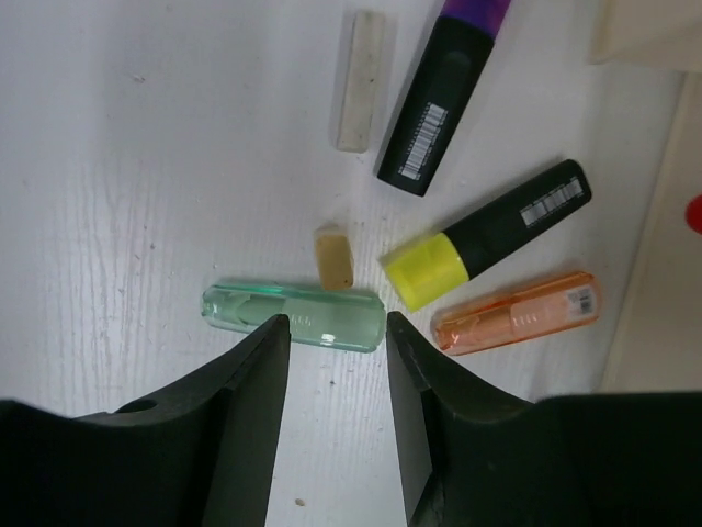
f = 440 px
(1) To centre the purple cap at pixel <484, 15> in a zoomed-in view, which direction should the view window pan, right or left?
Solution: right
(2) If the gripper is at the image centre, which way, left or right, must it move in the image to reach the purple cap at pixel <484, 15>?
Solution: right
